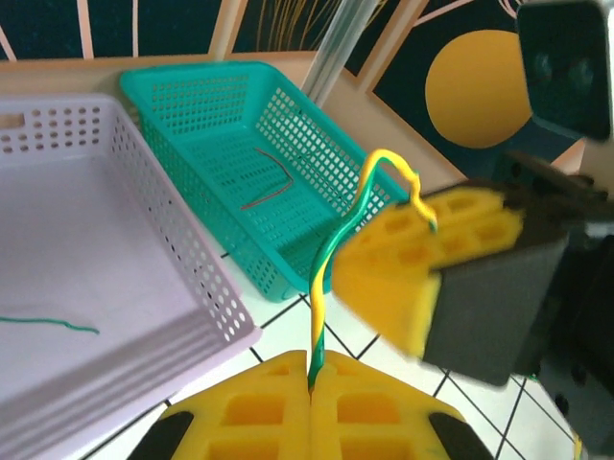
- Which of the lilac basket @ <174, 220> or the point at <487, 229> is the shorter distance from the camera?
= point at <487, 229>
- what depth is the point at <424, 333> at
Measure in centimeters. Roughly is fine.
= 12
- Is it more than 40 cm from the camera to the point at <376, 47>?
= Yes.
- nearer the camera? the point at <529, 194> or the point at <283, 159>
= point at <529, 194>
